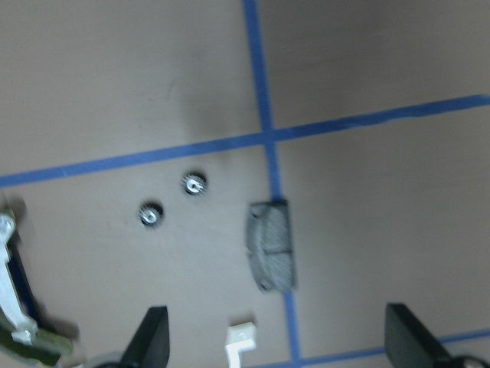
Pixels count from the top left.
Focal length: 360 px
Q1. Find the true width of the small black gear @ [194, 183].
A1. 0.8 inches.

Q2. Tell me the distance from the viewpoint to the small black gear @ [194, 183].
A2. 11.8 inches.

